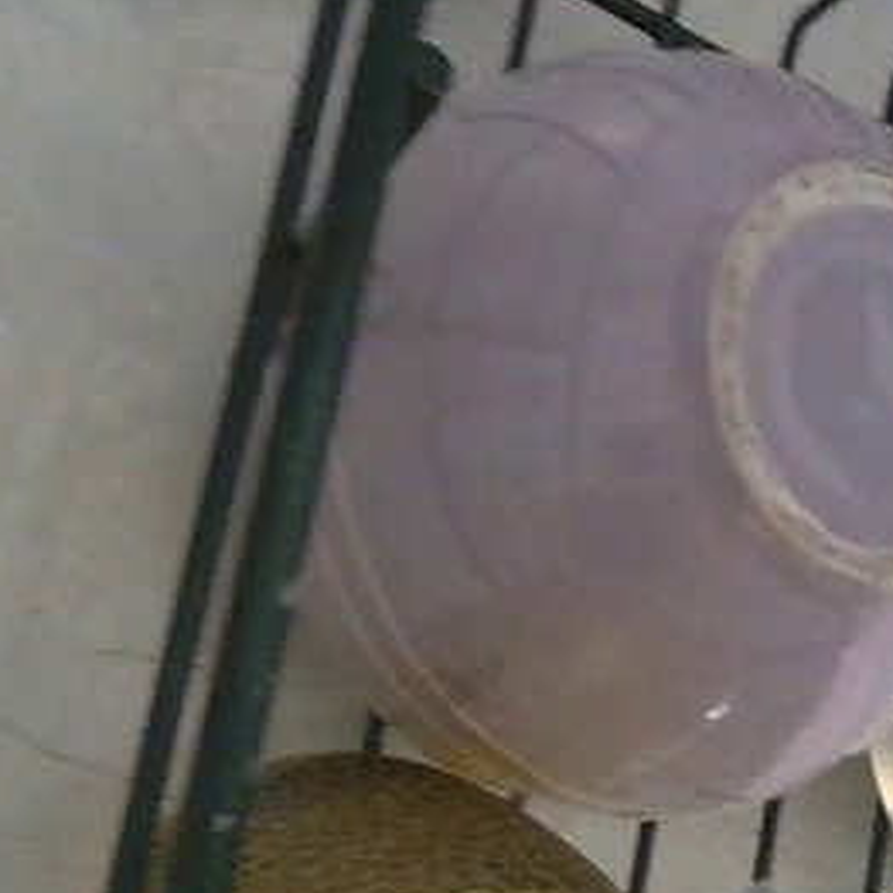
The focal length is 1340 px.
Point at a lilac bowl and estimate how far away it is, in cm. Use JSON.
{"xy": [683, 434], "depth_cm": 15.1}
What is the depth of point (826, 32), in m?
0.280
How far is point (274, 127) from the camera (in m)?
0.220
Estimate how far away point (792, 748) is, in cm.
17.3
